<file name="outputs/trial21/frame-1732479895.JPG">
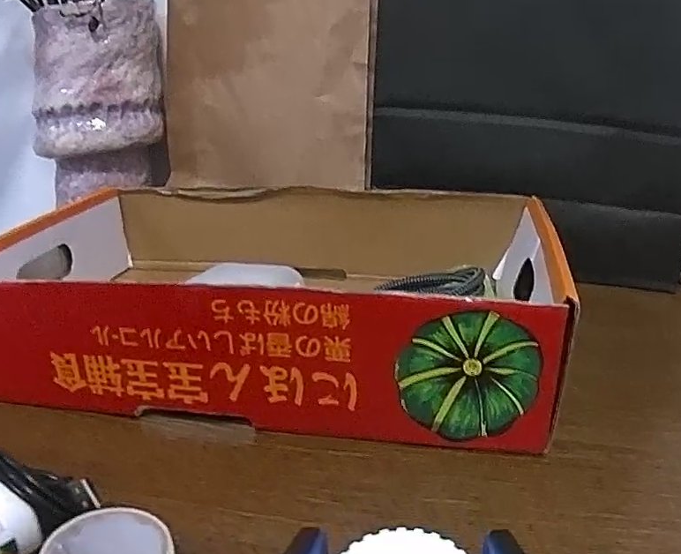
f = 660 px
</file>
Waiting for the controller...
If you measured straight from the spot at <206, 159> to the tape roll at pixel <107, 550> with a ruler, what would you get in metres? 0.466 metres
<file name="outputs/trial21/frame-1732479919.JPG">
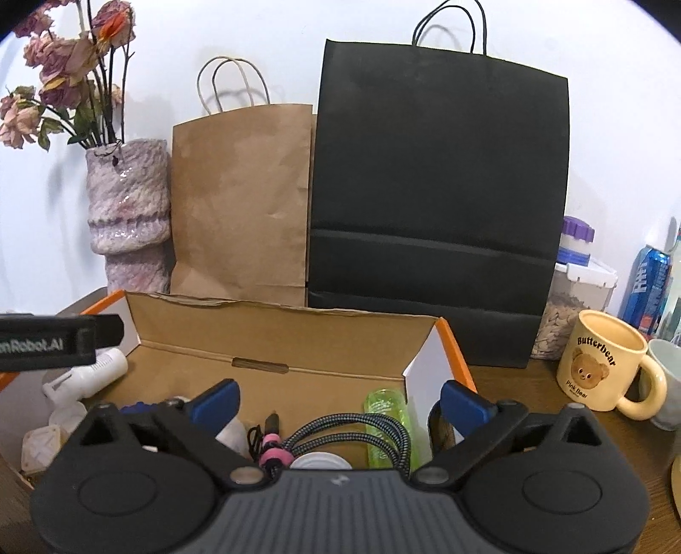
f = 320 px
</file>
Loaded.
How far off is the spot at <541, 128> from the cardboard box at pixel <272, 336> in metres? 0.327 metres
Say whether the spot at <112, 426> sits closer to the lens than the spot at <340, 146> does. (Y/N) Y
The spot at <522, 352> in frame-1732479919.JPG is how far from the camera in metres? 0.307 metres
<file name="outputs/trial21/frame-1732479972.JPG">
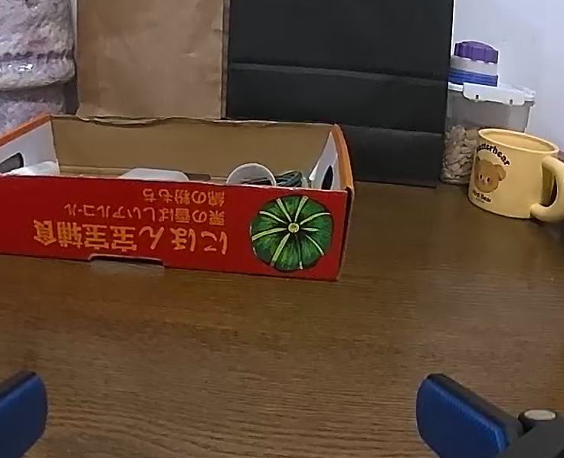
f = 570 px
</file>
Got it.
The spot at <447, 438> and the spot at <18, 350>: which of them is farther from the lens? the spot at <18, 350>
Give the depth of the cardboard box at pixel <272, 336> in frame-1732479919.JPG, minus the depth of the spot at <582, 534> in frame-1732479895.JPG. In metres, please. 0.072 metres
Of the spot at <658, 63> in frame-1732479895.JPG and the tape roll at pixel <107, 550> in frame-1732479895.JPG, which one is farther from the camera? the spot at <658, 63> in frame-1732479895.JPG
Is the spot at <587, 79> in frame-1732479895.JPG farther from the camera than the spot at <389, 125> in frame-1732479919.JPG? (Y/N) Y
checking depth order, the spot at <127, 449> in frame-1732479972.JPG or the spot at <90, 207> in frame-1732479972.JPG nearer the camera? the spot at <127, 449> in frame-1732479972.JPG
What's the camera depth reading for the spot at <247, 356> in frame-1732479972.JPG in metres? 0.326 metres
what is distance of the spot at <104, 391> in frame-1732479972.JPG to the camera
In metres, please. 0.286 metres
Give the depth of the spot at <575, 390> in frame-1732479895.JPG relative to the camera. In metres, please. 0.324 metres
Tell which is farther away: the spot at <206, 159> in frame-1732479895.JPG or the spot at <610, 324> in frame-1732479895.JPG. the spot at <206, 159> in frame-1732479895.JPG
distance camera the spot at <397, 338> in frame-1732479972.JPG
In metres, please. 0.355 metres
